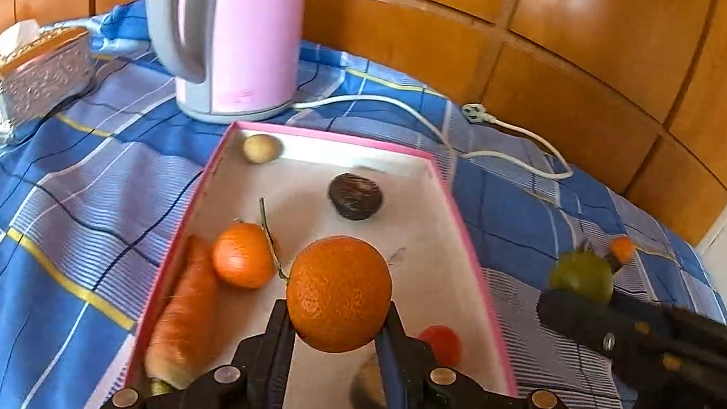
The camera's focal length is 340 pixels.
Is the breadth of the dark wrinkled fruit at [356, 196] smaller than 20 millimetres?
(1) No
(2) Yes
1

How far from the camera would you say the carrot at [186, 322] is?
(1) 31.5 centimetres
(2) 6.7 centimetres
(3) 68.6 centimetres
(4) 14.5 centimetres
4

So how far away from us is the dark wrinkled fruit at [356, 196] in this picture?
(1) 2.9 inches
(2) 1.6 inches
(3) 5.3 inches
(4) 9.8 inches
4

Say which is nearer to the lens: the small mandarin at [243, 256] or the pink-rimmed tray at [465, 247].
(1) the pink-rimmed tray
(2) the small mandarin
2

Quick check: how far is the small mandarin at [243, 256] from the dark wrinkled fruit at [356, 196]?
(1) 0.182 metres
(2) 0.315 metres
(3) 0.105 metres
3

